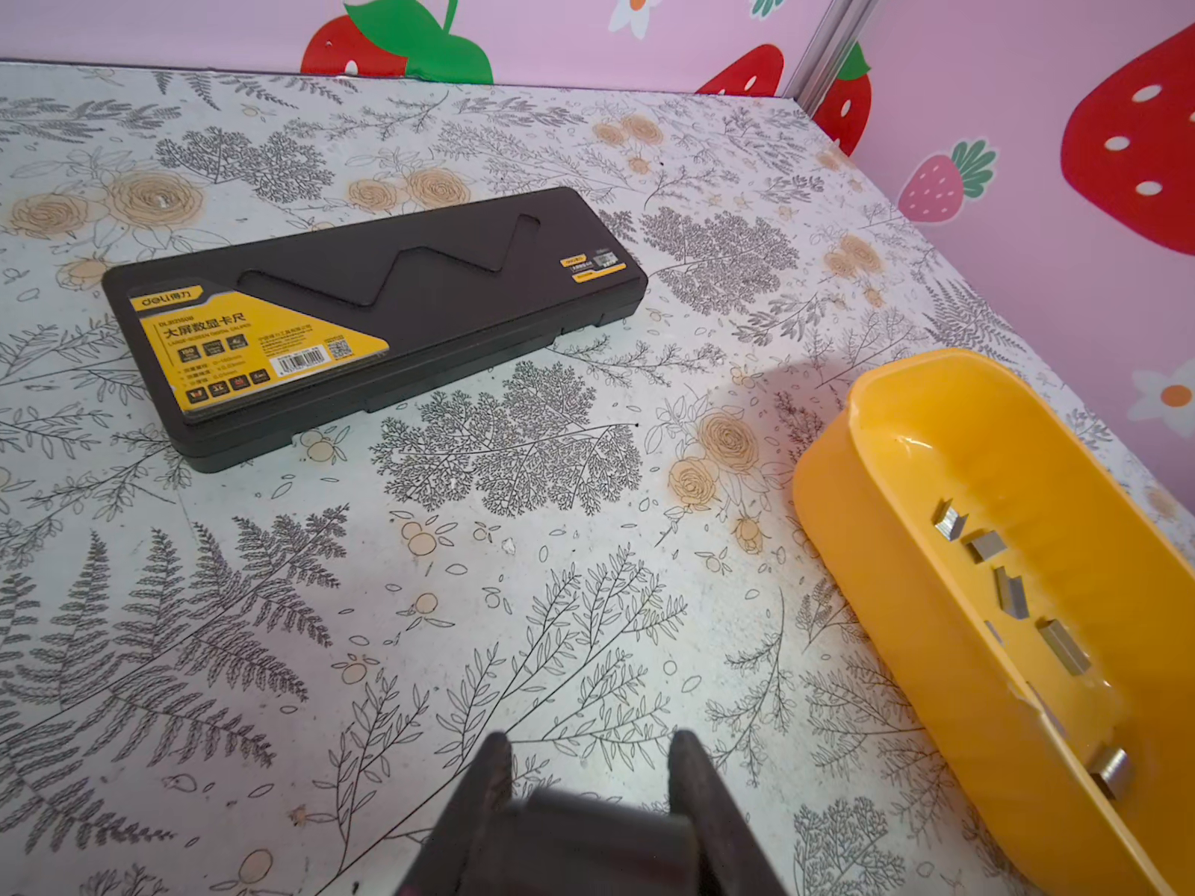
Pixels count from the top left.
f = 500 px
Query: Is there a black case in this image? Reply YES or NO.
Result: YES
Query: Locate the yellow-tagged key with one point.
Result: I can't answer that: there isn't a yellow-tagged key in the photo.
